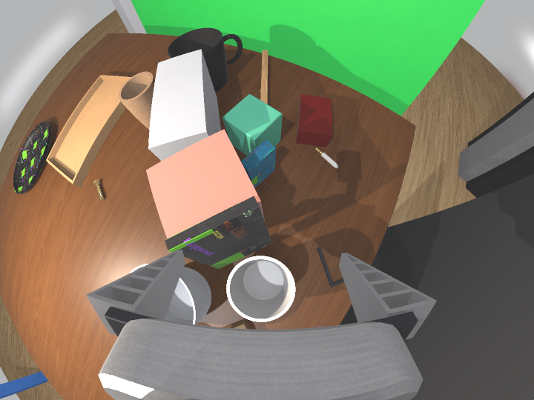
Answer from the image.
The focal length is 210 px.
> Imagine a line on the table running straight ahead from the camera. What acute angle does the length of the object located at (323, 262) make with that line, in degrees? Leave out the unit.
15
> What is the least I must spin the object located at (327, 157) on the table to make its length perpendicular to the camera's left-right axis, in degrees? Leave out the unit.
40
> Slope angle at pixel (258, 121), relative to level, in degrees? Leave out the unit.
0
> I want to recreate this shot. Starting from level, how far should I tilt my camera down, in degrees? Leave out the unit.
75
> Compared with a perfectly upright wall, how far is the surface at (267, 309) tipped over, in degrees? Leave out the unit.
3
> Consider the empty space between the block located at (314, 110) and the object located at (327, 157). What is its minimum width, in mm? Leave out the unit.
5
